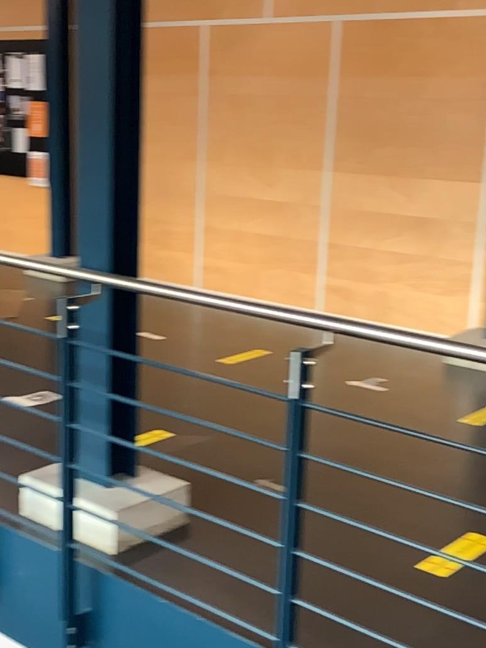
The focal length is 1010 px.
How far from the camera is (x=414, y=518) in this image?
3.87 metres

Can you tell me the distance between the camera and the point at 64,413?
3241 mm

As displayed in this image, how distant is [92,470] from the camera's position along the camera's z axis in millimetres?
3425

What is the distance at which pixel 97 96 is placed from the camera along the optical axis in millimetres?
3359

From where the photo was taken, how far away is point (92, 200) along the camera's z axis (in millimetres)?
3411

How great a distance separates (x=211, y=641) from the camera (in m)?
2.99

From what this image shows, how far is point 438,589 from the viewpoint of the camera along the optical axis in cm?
313

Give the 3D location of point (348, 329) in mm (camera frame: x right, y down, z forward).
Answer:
(277, 12, 2658)

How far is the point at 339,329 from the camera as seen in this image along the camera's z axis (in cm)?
268

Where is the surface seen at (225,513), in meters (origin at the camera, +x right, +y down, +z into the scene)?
(-0.07, 0.69, 3.67)

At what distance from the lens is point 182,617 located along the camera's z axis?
3054mm

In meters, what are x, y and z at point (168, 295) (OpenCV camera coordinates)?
(-0.23, -0.09, 3.03)
